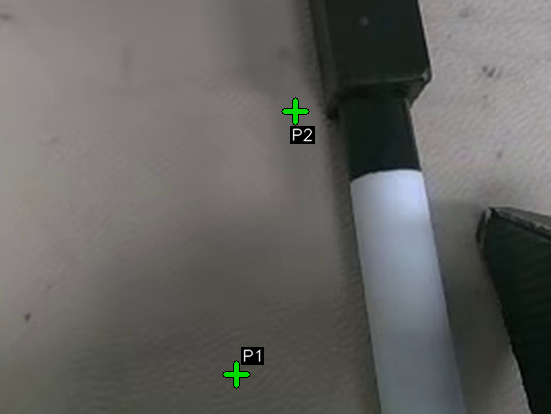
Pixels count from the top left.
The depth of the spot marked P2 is 109 mm.
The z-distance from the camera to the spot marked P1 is 99 mm.
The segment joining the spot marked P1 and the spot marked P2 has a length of 35 mm.
